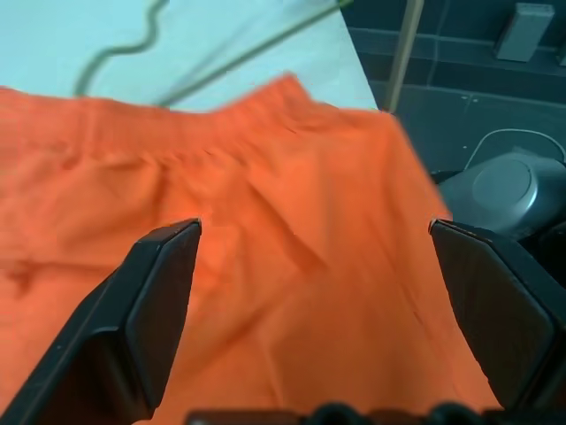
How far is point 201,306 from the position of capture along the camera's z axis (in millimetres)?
155

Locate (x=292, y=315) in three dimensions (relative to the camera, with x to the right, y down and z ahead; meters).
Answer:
(0.005, 0.045, 0.154)

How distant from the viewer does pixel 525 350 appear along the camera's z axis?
2.54 inches

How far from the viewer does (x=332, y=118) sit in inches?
8.54

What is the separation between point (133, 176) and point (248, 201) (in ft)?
0.21

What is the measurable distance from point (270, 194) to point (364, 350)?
8.8 centimetres

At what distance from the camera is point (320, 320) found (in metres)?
0.15

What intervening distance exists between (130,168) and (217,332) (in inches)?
4.15

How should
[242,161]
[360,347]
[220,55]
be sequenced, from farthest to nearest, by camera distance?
1. [220,55]
2. [242,161]
3. [360,347]

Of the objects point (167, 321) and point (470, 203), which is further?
point (470, 203)

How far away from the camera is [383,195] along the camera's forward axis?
0.611 ft

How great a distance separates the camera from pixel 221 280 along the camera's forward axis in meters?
0.16

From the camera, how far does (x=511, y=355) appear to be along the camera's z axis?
0.07 metres

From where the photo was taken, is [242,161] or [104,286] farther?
[242,161]

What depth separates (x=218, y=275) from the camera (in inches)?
6.42

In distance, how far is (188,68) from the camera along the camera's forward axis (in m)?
0.29

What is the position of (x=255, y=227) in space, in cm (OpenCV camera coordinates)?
(-1.4, 0.7, 17.9)

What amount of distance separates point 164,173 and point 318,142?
0.09 m

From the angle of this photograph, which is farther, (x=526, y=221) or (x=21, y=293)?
(x=526, y=221)

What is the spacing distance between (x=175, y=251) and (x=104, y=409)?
3.4cm

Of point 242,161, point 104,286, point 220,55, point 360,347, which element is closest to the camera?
point 104,286

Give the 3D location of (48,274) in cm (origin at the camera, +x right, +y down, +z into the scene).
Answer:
(-10.9, 2.8, 16.1)

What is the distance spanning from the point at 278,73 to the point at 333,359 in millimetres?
219
